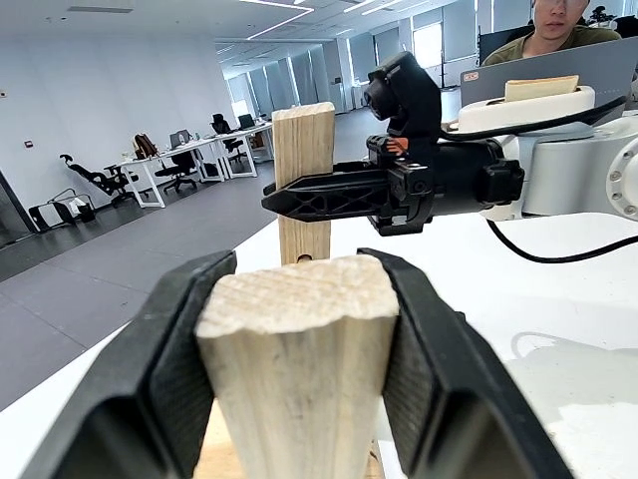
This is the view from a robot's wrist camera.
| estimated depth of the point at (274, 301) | 7 cm |
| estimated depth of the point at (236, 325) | 6 cm |
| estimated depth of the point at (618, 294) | 31 cm |
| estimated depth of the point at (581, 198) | 20 cm |
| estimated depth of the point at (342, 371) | 7 cm |
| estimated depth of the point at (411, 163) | 19 cm |
